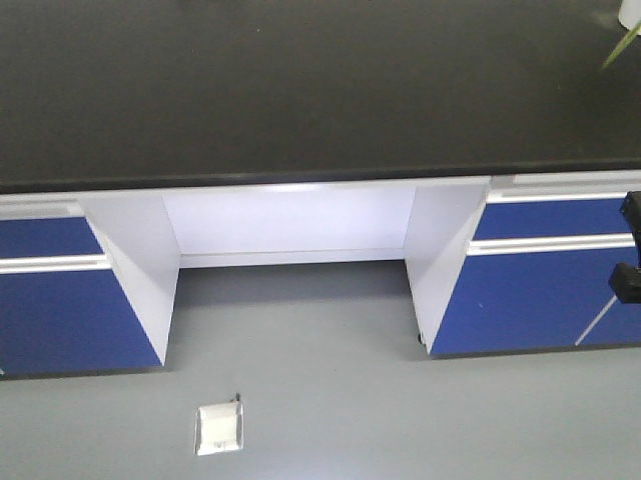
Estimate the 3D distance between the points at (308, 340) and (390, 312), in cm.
25.8
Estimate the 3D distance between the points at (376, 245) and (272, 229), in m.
0.317
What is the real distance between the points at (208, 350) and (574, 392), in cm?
100.5
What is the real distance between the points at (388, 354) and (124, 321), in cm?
70.6
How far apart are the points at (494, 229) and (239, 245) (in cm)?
79.7
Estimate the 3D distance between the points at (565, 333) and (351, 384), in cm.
57.2
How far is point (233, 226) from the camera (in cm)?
140.7
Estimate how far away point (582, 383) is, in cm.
132.2
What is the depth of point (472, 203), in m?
0.925
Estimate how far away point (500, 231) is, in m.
0.927
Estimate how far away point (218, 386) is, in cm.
134.1
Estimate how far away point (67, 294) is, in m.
1.014
